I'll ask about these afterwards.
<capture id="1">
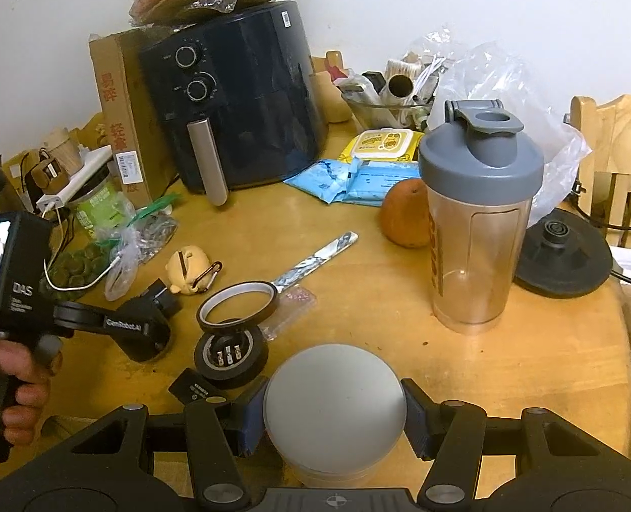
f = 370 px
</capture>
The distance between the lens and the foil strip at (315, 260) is 43.2cm.
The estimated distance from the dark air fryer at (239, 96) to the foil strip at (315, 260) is 26.9cm.
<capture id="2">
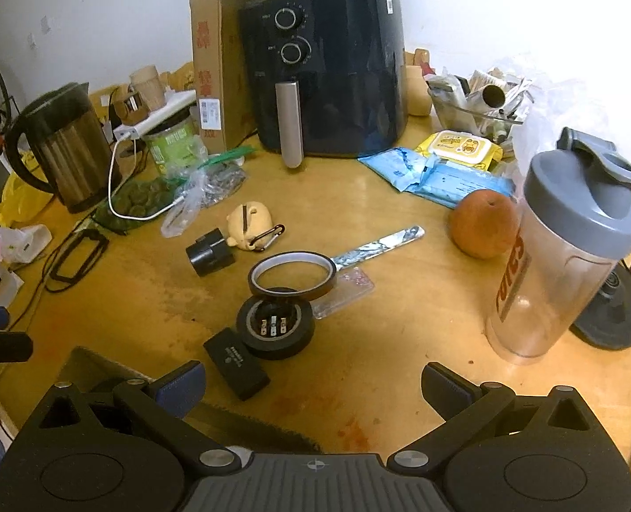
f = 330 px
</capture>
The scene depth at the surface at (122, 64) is 94.0cm.
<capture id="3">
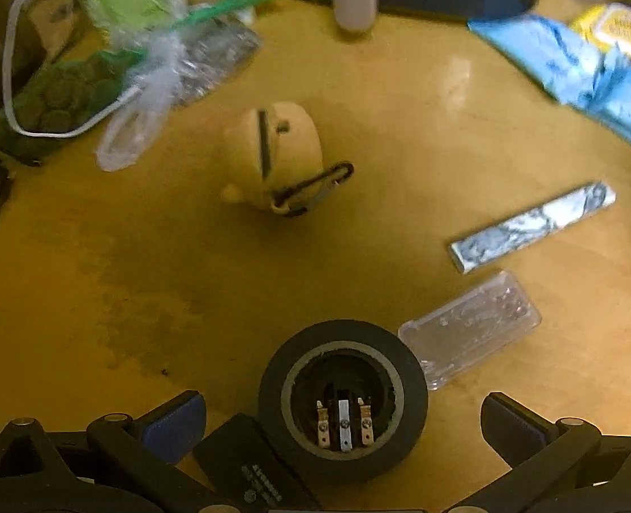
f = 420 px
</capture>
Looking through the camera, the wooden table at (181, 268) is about 23.6cm away.
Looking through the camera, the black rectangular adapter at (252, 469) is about 16.2cm away.
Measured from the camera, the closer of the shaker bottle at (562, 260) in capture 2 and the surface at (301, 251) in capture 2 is the shaker bottle at (562, 260) in capture 2.
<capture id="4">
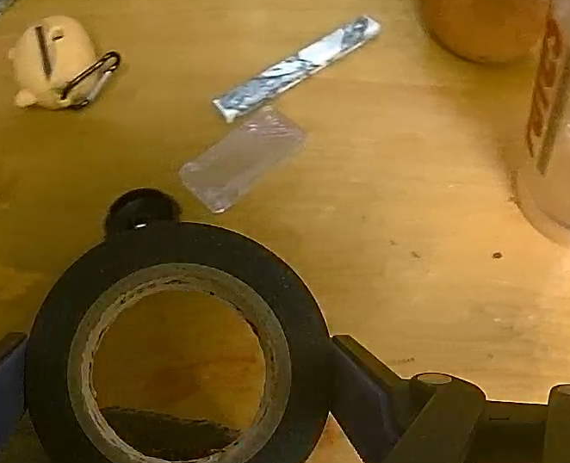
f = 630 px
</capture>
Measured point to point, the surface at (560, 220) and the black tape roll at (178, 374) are 19.8cm apart.
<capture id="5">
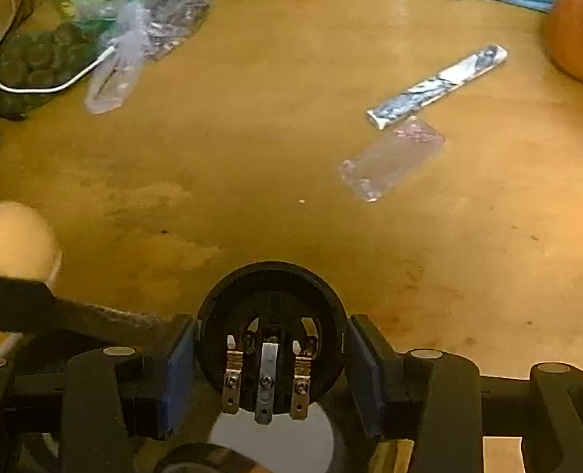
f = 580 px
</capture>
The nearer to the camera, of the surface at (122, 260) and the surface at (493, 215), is the surface at (493, 215).
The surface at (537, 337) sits 28.7cm from the camera.
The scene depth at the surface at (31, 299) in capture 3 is 24.4cm.
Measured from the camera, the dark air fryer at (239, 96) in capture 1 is 50.3cm away.
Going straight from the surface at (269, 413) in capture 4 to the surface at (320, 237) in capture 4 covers 20.0cm.
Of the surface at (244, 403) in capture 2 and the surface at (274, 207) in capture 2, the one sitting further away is the surface at (274, 207) in capture 2.
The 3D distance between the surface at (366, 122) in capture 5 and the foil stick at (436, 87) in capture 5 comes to 5.6cm.
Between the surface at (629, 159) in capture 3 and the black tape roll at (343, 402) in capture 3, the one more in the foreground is the black tape roll at (343, 402) in capture 3.
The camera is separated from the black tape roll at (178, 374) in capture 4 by 29.4cm.
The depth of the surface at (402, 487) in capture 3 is 16.4cm.
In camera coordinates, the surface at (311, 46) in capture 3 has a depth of 32.8cm.
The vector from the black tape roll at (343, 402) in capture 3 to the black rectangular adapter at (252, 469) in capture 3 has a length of 4.9cm.
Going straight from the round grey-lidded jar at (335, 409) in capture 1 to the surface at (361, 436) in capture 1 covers 1.2cm.
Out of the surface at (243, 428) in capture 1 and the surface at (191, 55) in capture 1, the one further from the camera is the surface at (191, 55) in capture 1.
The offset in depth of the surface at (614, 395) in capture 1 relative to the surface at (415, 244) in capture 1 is -17.4cm.
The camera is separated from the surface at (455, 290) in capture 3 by 20.6cm.
